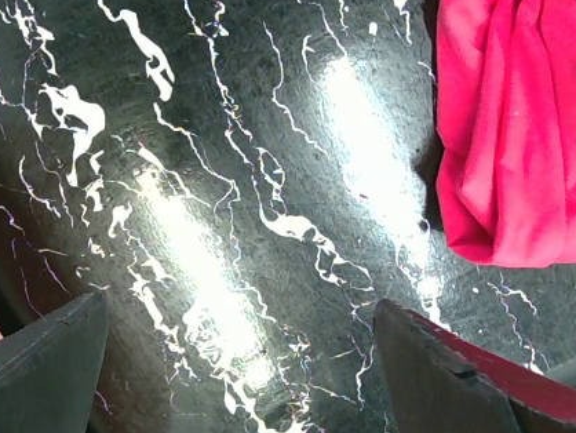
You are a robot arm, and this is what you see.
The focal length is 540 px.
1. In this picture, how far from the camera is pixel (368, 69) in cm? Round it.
32 centimeters
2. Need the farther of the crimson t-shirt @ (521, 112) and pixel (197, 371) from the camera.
Pixel (197, 371)
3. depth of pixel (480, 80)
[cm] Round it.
30 centimeters
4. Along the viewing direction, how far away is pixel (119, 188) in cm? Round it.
31 centimeters
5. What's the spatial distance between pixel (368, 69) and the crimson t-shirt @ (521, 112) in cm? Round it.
9 centimeters
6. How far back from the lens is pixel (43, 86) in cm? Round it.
29 centimeters
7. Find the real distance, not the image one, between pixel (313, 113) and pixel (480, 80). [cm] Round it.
9 centimeters
